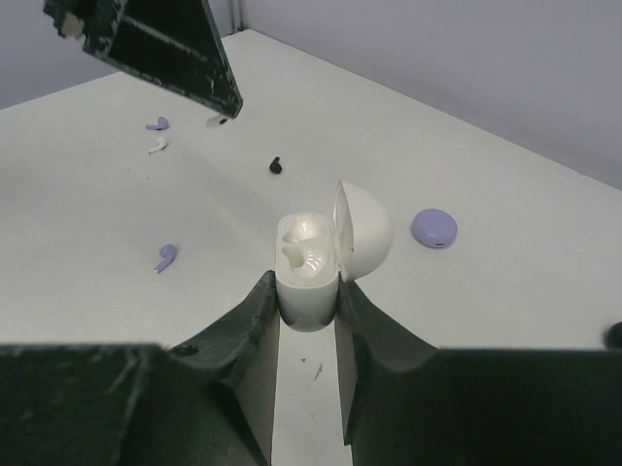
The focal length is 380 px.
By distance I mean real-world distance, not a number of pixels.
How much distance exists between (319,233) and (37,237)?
39.6 cm

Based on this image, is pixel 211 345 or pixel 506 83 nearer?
pixel 211 345

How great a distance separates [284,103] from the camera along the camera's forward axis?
0.61 m

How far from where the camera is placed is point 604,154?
51.4cm

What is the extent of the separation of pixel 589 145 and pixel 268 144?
0.45 metres

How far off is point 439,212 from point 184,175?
0.31m

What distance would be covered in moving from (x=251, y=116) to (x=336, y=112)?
0.441 feet

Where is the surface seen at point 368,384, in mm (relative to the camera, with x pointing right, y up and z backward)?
(10, -27, -68)

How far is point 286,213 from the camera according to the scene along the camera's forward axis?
0.44m

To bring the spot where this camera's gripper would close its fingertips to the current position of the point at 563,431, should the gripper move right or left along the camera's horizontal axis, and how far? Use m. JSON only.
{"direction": "right", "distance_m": 0.021}

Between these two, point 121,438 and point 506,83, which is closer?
point 121,438

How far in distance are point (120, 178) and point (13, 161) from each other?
0.483 feet

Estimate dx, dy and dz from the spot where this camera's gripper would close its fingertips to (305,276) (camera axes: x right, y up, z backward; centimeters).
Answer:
(-0.1, 0.5, 3.1)

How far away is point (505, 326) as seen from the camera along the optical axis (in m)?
0.35

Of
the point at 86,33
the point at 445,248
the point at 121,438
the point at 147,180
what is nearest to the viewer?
the point at 121,438

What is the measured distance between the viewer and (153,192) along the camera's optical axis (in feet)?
1.49

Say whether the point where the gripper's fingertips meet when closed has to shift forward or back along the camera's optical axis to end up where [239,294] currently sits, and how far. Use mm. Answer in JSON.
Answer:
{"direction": "forward", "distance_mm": 214}

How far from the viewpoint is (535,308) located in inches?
14.60

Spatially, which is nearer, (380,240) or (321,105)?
(380,240)

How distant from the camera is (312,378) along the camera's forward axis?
0.31 meters

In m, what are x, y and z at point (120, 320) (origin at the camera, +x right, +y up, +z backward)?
(-0.173, -0.077, -0.338)

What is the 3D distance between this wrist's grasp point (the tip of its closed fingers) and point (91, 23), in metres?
0.15

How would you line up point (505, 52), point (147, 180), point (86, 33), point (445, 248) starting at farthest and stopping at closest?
1. point (505, 52)
2. point (147, 180)
3. point (445, 248)
4. point (86, 33)

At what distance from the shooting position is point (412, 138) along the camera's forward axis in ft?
1.84

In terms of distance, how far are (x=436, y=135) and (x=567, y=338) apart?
1.098 feet

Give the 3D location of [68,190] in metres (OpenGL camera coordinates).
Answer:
(-0.292, 0.054, -0.448)

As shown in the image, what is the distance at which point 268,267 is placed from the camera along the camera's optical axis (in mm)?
387
